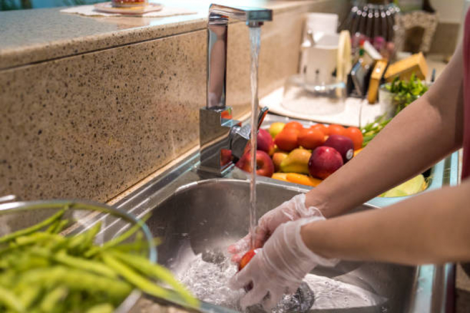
The green vegetable at (x=156, y=274) lies at roughly 27.9 inches from the camera.
The nearer to the camera, of the red apple at (x=260, y=164) and the spot at pixel (x=442, y=202), is the spot at pixel (x=442, y=202).
In terms of distance to the camera, between the transparent plastic glove at (x=279, y=266) and the stainless steel sink at (x=226, y=221) the larger belongs to the stainless steel sink.
The distance from the spot at pixel (x=442, y=202) to the transparent plastic glove at (x=279, y=266) is 10.8 inches.
Out of the spot at pixel (x=48, y=215) and the spot at pixel (x=159, y=76), the one further from the camera is the spot at pixel (x=159, y=76).
Judging by eye, the spot at pixel (x=48, y=154) is 37.1 inches from the camera.
